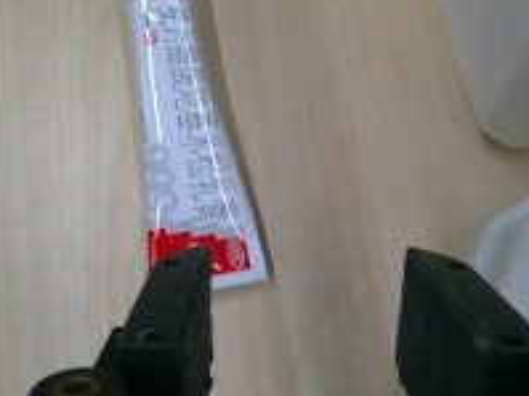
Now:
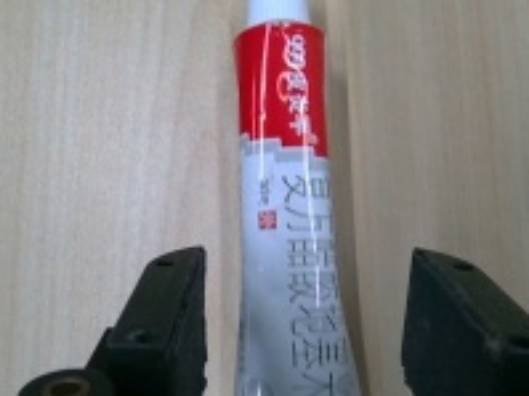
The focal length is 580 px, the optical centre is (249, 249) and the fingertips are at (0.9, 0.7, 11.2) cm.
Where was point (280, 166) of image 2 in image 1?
[155, 1]
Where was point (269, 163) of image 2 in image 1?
[148, 1]
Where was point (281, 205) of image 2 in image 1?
[159, 27]
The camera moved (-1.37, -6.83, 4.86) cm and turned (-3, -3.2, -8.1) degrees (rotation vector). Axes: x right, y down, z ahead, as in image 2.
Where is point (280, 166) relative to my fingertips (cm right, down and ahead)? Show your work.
Same point in image 1: (155, 1)
Lens distortion: small
Without the rotation = (155, 1) rotated by (3, 3.2, 8.1) degrees = (225, -43)
Parallax in y = -43 - 166 = -209 px
Pixels from centre = -43 - 249 = -292 px
Depth = (focal length * move down - pixels from centre * move ahead) / parallax = (580 * (-6.83) - (-292) * 4.86) / (-209) = (-3961.4 - (-1419.12)) / (-209) = -2542.28 / (-209) = 12.2 cm
Right of the camera = (x - centre x) * depth / focal length = (280 - 249) * 12.2 / 580 = 0.7 cm
Down from the camera = (y - centre y) * depth / focal length = (166 - 249) * 12.2 / 580 = -1.7 cm
Offset = (right, down, depth) - fingertips = (0.7, -1.7, 12.2) - (0.9, 0.7, 11.2) = (-0.2, -2.4, 1.0) cm
Would closing now pinch that exact spot? no
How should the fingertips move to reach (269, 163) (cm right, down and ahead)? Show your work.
Same point in image 1: (148, 1)
Lens distortion: small
Without the rotation = (148, 1) rotated by (3, 3.2, 8.1) degrees = (218, -44)
Parallax in y = -44 - 163 = -207 px
Pixels from centre = -44 - 249 = -293 px
Depth = (focal length * move down - pixels from centre * move ahead) / parallax = (580 * (-6.83) - (-293) * 4.86) / (-207) = (-3961.4 - (-1423.98)) / (-207) = -2537.42 / (-207) = 12.3 cm
Right of the camera = (x - centre x) * depth / focal length = (269 - 249) * 12.3 / 580 = 0.4 cm
Down from the camera = (y - centre y) * depth / focal length = (163 - 249) * 12.3 / 580 = -1.8 cm
Offset = (right, down, depth) - fingertips = (0.4, -1.8, 12.3) - (0.9, 0.7, 11.2) = (-0.5, -2.5, 1.1) cm
Would closing now pinch that exact spot? no
